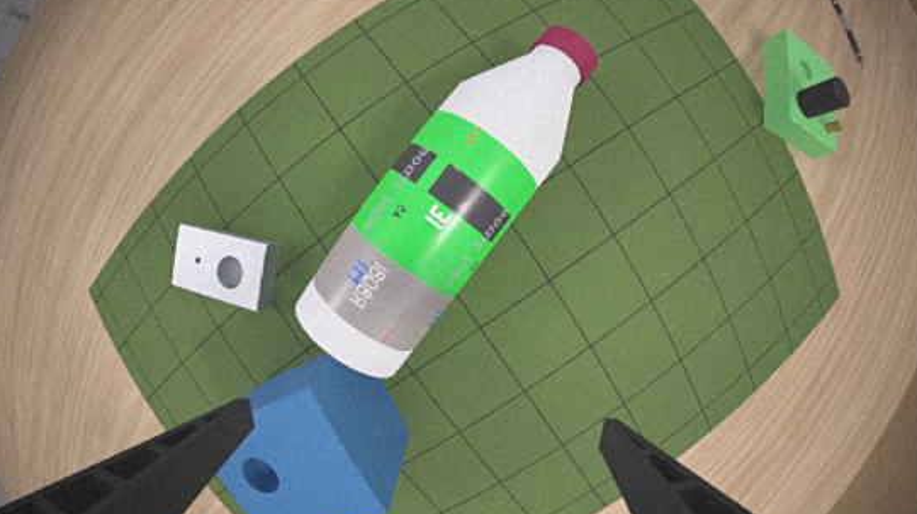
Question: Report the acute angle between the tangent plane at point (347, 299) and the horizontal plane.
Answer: approx. 12°

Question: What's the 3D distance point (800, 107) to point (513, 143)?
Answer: approx. 0.203 metres

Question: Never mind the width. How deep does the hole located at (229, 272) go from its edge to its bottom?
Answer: approx. 0.010 metres

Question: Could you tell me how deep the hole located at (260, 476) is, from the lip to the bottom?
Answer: approx. 0.012 metres

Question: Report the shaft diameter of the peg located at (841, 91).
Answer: approx. 0.019 metres

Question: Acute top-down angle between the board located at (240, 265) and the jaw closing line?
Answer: approx. 12°

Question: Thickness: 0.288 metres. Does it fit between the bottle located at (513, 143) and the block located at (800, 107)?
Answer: nope

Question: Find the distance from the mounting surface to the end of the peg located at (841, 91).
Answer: approx. 0.034 metres

